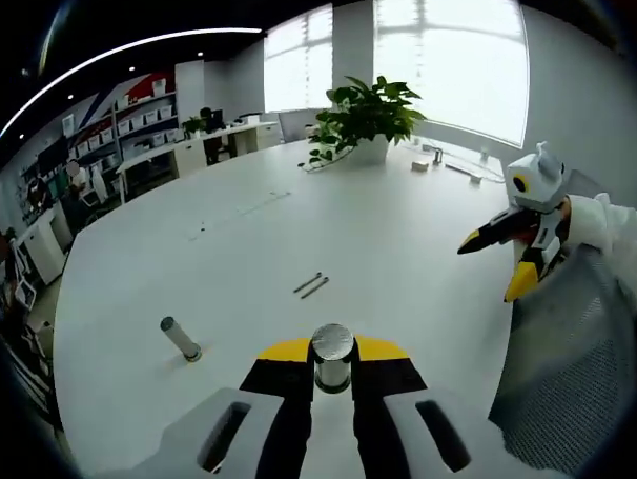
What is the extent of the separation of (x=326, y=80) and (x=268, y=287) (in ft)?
10.86

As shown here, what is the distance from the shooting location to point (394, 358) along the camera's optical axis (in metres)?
0.08

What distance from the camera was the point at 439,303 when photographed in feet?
0.89

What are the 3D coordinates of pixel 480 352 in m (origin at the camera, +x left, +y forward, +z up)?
(-0.200, 0.196, -0.141)

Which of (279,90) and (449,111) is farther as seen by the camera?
(279,90)

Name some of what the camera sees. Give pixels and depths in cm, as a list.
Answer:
- metal pin (332, 355): 9.4 cm

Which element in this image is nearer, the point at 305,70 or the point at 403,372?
the point at 403,372

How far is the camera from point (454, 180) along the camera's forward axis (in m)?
0.71

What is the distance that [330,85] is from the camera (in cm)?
263.3

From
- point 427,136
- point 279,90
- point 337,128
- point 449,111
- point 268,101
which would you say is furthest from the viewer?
point 268,101

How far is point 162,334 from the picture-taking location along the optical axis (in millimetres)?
233

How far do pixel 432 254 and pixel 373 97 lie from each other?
0.66m

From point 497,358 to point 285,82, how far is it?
4188mm

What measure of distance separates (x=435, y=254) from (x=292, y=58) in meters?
3.93

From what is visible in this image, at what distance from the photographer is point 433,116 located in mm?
1910

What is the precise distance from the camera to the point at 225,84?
4207 millimetres

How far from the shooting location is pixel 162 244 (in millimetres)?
410

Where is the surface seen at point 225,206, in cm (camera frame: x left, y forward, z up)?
(24.3, 54.2, 8.5)
